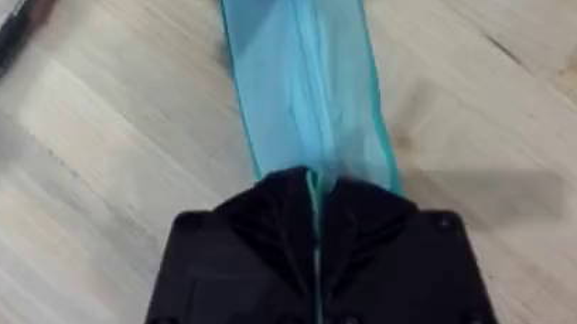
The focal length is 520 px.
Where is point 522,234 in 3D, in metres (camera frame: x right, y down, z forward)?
(0.141, 0.043, 0.306)

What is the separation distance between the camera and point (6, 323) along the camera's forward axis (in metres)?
0.333

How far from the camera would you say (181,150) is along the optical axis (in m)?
0.327

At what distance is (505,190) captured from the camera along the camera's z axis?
308 mm

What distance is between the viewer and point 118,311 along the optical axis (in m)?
0.327

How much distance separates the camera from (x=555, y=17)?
0.309 metres

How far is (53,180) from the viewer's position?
1.096 feet

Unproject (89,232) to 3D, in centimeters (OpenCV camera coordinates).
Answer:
(-12.3, 4.4, 33.1)

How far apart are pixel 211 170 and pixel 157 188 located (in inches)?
1.40

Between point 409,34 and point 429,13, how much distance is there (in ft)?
0.060

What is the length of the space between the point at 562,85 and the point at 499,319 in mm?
146

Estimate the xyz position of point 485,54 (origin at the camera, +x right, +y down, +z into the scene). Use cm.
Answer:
(12.2, -6.6, 31.2)

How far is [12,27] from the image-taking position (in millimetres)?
332

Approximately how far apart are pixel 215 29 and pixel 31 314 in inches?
8.33

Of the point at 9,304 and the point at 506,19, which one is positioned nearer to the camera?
the point at 506,19

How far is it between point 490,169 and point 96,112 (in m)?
0.247

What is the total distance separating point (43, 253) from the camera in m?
0.333

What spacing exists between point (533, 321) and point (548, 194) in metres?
0.076

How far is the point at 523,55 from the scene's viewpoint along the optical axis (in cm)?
31.0

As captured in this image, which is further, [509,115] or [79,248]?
[79,248]

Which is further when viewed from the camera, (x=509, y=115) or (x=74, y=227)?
(x=74, y=227)
